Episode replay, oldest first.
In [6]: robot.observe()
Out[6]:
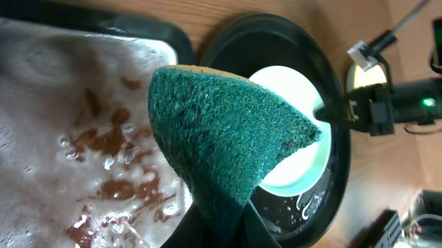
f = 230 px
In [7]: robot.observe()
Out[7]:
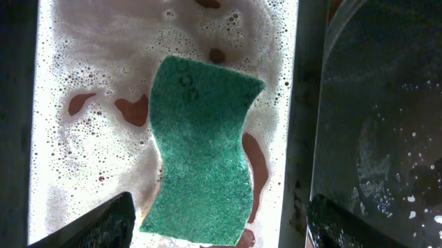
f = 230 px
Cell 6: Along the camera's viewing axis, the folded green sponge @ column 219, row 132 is 7.4 cm out.
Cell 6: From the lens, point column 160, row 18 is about 26.2 cm away.
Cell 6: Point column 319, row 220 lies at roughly 38.6 cm from the camera.
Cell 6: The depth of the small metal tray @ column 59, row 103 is 18.8 cm.
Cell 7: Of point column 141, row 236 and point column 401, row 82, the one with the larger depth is point column 401, row 82.
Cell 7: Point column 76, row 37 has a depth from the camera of 14.6 cm.
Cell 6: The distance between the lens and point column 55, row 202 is 17.8 cm.
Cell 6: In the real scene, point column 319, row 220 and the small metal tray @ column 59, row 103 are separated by 40.5 cm, point to point.
